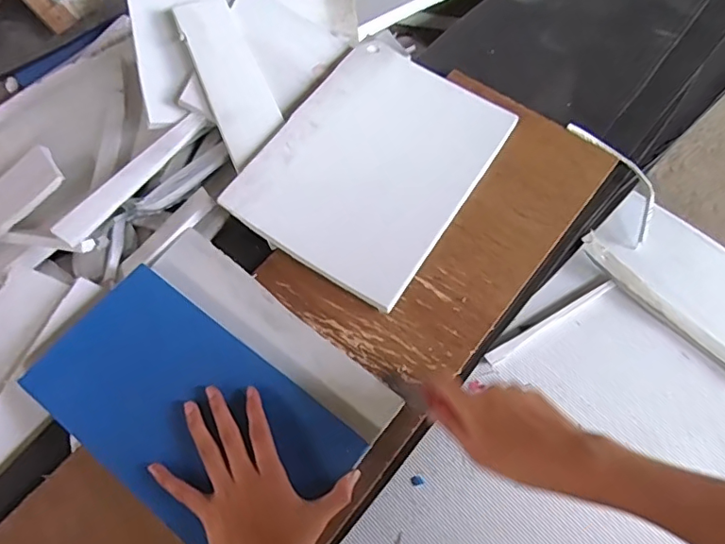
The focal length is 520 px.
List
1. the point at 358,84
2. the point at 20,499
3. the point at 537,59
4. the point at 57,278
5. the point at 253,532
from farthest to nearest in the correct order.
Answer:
the point at 537,59, the point at 358,84, the point at 57,278, the point at 20,499, the point at 253,532

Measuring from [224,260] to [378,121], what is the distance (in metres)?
0.229

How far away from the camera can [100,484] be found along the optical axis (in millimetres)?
465

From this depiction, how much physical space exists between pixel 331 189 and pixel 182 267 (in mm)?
173

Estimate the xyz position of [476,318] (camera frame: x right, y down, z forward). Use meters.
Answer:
(0.112, 0.046, 0.516)

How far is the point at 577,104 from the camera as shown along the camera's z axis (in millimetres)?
636

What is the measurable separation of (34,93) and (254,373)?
1.664 feet

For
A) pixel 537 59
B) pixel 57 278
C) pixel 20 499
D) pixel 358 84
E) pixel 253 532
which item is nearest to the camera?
pixel 253 532

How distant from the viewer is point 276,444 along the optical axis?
1.446ft

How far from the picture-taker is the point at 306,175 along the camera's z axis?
55.5 cm

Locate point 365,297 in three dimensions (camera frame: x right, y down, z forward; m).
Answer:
(0.003, 0.026, 0.519)

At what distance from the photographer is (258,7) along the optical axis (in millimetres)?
608

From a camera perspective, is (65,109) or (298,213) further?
(65,109)

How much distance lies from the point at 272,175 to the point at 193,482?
0.299 meters

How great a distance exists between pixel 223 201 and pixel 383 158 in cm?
17.9

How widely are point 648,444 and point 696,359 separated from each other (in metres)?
0.107

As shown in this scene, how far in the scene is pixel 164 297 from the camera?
1.679 ft

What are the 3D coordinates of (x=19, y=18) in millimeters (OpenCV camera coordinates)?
(-503, -371, 768)

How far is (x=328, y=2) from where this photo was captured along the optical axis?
25.72 inches

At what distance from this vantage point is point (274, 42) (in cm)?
60.3

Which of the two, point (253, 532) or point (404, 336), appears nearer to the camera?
point (253, 532)

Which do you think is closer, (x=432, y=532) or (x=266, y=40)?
(x=432, y=532)

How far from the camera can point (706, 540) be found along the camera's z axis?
30.6 cm
